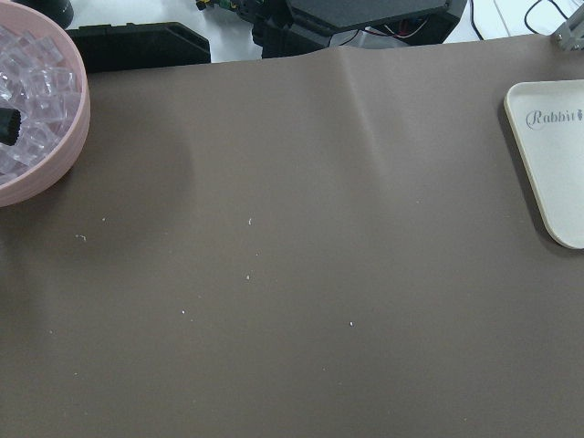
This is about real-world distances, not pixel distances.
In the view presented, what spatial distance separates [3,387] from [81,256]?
129 mm

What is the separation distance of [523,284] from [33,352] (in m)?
0.498

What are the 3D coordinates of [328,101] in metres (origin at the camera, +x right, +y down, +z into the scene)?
(0.044, -0.143, 0.507)

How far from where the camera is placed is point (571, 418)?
428 millimetres

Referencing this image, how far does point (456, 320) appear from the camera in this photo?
444 mm

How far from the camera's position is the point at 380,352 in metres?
0.423

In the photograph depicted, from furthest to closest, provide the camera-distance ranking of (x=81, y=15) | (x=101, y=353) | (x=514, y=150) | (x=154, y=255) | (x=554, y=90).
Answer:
(x=81, y=15)
(x=554, y=90)
(x=514, y=150)
(x=154, y=255)
(x=101, y=353)

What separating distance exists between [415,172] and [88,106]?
348 millimetres

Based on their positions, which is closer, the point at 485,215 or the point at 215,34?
the point at 485,215

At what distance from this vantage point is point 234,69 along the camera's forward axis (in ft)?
1.653

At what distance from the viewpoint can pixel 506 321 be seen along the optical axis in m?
0.451

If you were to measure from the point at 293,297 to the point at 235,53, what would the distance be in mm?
399

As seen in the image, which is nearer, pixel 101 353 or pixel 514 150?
pixel 101 353

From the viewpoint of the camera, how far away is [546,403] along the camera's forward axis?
429 millimetres

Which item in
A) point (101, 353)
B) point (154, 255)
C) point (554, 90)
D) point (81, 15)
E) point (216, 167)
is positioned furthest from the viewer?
point (81, 15)

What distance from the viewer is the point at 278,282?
0.432m

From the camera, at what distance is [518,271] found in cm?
47.1

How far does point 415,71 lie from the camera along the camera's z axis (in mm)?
539

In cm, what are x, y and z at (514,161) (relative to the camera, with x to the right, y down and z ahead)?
(27.0, -7.2, 51.6)

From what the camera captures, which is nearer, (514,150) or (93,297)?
(93,297)

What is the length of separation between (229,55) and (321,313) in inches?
16.47

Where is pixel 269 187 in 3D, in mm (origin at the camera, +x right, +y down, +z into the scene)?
(-25, -37, 463)

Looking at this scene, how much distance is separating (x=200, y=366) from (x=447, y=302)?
260mm
